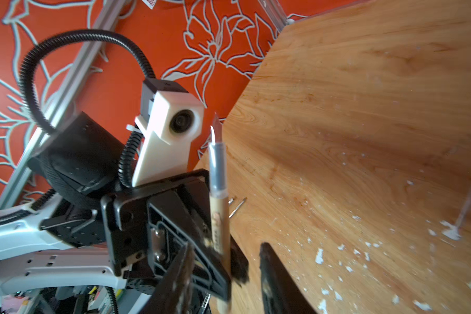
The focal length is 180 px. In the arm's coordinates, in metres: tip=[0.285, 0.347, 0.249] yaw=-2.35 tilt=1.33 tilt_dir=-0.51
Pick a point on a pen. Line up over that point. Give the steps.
Pen: pixel (219, 195)
Going straight down, the gripper lands at: (362, 290)
Error right in the image ~ 0.006 m (measured parallel to the ground, though from here the point appears left of the landing spot)
Error up in the image ~ 0.025 m
Image right, in the arm's axes = (cos(yaw), sin(yaw)) = (cos(-2.35), sin(-2.35)) = (-0.703, -0.711)
Image up, in the arm's axes = (-sin(yaw), cos(yaw)) = (0.711, -0.703)
Move = error right * image right + error up * image up = 0.006 * (-0.703, -0.711) + 0.025 * (0.711, -0.703) = (0.014, -0.022) m
Goal = tip + move = (0.285, 0.347) + (0.014, -0.022) = (0.299, 0.325) m
Length of the move = sqrt(0.014**2 + (-0.022)**2) = 0.026 m
Lined up before the move (within 0.02 m)? 0.026 >= 0.02, so no
